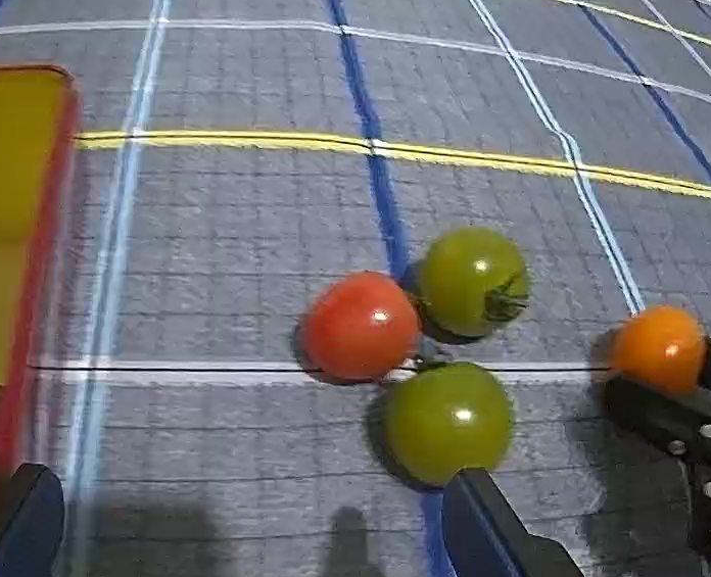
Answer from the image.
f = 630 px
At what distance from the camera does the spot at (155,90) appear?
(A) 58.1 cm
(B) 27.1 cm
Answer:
(B) 27.1 cm
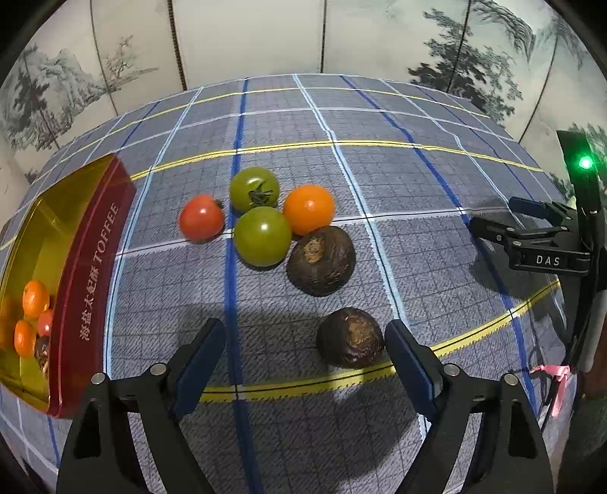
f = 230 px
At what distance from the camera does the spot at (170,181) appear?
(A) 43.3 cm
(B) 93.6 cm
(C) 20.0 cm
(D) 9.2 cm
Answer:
(C) 20.0 cm
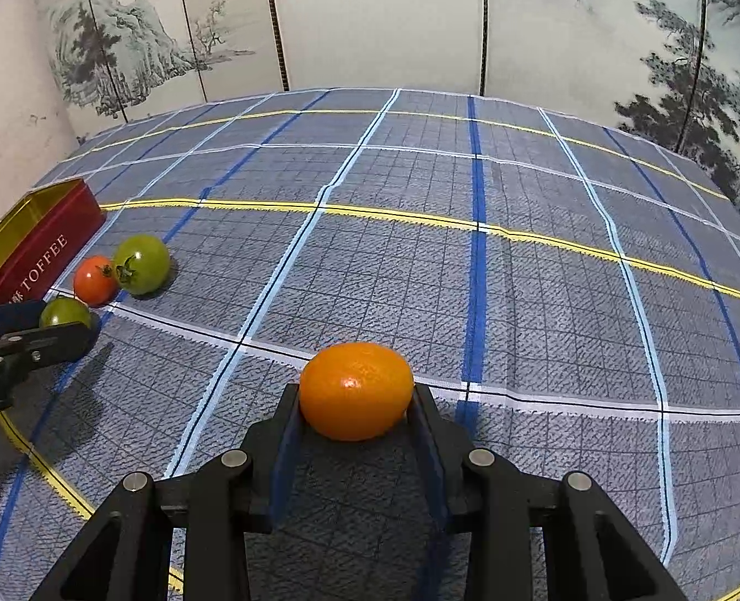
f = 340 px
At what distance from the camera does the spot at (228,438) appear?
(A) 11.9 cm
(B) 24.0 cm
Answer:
(A) 11.9 cm
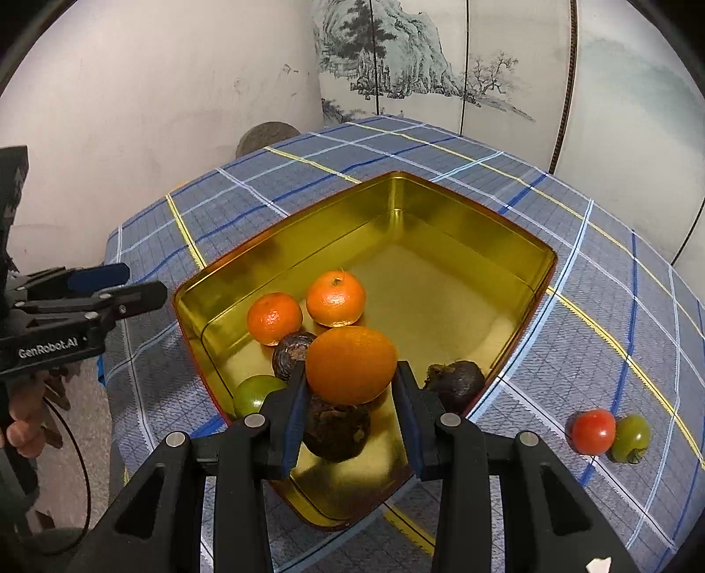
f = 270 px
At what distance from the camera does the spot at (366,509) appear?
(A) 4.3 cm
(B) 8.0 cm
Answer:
(B) 8.0 cm
